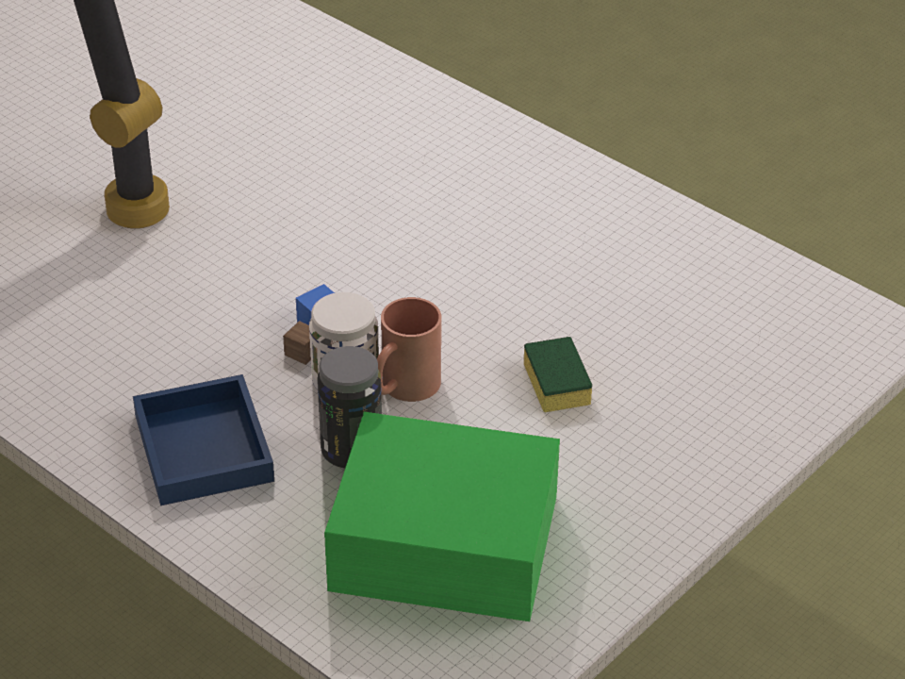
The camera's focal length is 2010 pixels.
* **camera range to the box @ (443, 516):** 6.7 ft
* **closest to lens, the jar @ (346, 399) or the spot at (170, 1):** The jar @ (346, 399)
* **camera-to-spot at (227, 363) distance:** 7.7 ft
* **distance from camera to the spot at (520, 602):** 6.7 ft
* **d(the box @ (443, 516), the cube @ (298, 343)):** 1.2 ft
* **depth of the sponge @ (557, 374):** 7.5 ft
